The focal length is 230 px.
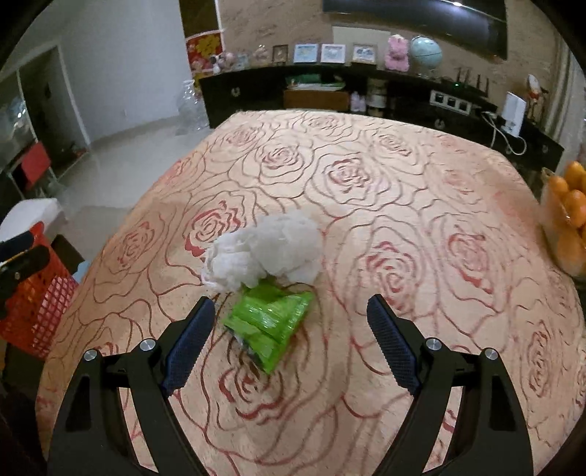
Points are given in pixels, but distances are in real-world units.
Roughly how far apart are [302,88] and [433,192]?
1.10m

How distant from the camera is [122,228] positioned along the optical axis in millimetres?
228

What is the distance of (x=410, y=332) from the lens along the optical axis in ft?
0.26

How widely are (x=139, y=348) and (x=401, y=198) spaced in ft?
0.84

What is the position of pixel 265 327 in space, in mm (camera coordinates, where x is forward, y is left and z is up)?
(126, 15, -50)

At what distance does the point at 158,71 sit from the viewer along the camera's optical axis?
1347 millimetres

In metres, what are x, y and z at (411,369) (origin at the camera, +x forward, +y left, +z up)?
(0.061, -0.042, -0.045)

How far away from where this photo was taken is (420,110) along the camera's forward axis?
825 mm

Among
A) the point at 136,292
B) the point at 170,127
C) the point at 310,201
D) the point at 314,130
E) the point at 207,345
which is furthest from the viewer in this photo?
the point at 170,127

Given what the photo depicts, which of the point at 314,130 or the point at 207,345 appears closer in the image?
the point at 207,345

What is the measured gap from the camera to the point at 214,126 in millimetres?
1254

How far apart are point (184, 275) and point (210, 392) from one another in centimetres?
10.2

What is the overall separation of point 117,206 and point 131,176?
0.33 metres

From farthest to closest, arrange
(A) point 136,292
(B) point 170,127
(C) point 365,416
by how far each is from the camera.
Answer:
(B) point 170,127
(A) point 136,292
(C) point 365,416

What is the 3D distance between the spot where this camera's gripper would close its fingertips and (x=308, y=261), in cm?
3.3

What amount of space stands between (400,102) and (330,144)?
34.48 inches

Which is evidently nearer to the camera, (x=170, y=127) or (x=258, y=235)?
(x=258, y=235)

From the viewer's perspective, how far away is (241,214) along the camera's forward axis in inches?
8.81

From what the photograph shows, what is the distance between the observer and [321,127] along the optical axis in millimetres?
361

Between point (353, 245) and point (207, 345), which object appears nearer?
point (207, 345)

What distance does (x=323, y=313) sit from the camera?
0.15m

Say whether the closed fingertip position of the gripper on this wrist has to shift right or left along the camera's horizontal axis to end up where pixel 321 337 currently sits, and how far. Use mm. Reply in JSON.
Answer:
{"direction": "right", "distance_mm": 19}

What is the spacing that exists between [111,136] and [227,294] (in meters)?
3.28

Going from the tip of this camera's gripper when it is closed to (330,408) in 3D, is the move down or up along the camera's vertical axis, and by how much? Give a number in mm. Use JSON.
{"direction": "down", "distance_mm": 65}

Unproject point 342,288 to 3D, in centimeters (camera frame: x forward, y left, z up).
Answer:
(16.3, -3.8, -3.5)

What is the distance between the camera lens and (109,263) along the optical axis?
0.19 metres

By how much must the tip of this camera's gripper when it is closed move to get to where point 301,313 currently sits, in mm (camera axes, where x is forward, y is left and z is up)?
(9, -6, -9)
